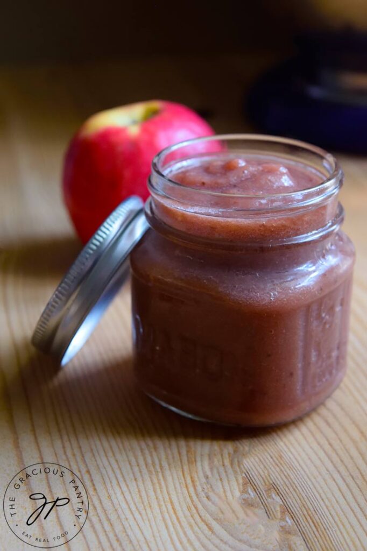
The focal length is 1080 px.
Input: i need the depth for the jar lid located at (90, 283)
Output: 0.394 m
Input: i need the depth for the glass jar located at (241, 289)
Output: 0.362 m
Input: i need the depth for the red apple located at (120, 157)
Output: 0.489 m
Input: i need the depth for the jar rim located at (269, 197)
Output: 0.359 m
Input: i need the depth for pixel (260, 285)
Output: 0.363 m
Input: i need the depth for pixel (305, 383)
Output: 0.381 m
